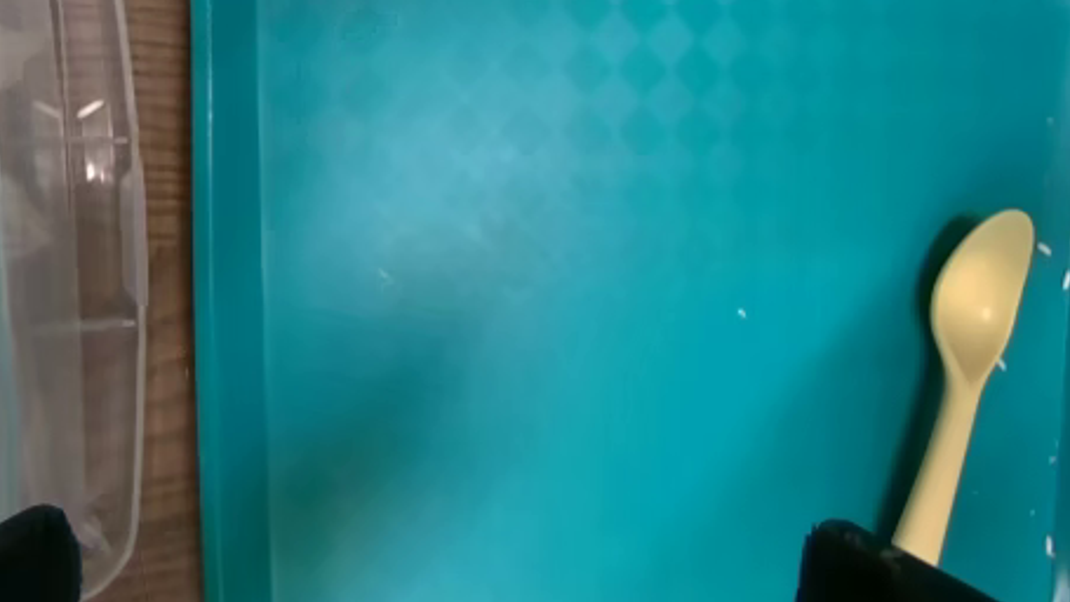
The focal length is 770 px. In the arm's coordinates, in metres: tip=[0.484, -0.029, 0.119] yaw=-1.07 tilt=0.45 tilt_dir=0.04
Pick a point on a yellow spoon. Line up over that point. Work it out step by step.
Yellow spoon: at (981, 285)
Where the gripper would land: (347, 375)
Gap right in the image ≈ 0.198 m
Gap up in the image ≈ 0.025 m
Image right, in the arm's axes = (cos(yaw), sin(yaw)) = (cos(-1.07), sin(-1.07)) = (0.480, -0.877)
Image up, in the arm's axes = (-sin(yaw), cos(yaw)) = (0.877, 0.480)
Move = gap right * image right + gap up * image up = 0.198 * (0.480, -0.877) + 0.025 * (0.877, 0.480) = (0.117, -0.162) m
Target = tip + move = (0.484, -0.029) + (0.117, -0.162) = (0.601, -0.191) m
Distance to move = sqrt(0.117^2 + (-0.162)^2) = 0.200 m
Already lined up (within 0.02 m)? 0.200 >= 0.02, so no
